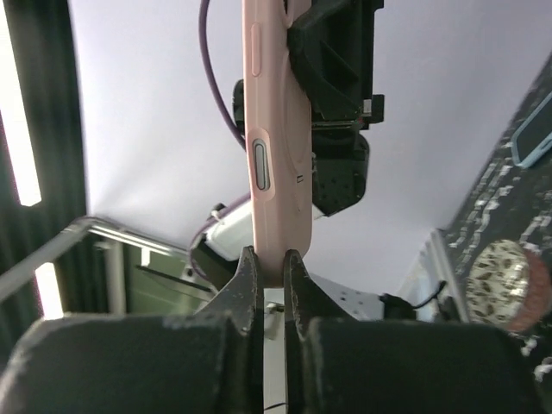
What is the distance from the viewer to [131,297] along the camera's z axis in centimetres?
358.5

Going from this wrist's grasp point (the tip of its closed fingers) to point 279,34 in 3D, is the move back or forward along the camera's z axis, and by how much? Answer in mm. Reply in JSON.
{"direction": "back", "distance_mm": 18}

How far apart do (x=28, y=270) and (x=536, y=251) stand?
1060 millimetres

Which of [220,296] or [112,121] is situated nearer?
[220,296]

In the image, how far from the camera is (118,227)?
100.2 centimetres

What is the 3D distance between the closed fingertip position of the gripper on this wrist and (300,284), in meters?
0.049

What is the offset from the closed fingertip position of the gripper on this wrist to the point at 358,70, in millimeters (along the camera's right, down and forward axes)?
(50, -105, 55)

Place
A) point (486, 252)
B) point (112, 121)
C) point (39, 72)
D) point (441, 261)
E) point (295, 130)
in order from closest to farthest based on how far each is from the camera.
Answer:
point (295, 130)
point (486, 252)
point (441, 261)
point (112, 121)
point (39, 72)

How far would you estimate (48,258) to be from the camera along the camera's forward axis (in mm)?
886

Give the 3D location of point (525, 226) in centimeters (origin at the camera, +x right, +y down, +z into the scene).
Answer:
(35.0, 2.2, 47.4)

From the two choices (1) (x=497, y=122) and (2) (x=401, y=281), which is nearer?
(1) (x=497, y=122)

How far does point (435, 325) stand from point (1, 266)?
8.657 ft

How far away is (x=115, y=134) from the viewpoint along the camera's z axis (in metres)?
0.839

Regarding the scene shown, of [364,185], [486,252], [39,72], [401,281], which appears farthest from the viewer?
[39,72]

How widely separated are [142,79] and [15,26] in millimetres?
1503

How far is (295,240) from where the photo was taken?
153 mm

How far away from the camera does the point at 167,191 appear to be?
35.35 inches

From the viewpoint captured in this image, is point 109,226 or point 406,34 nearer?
point 406,34

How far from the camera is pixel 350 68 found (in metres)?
0.191

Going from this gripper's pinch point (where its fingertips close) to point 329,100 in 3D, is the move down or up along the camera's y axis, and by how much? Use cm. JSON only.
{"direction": "up", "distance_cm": 7.7}

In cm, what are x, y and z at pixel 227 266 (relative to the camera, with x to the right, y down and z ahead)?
(-7.3, 7.9, 47.4)

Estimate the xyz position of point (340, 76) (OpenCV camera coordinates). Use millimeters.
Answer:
(35, -78, 194)

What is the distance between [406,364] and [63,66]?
2.530 meters

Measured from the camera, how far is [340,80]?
0.196 meters

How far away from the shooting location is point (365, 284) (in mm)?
923

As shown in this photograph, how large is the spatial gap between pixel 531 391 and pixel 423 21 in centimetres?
69.8

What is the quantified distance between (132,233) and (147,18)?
0.583 m
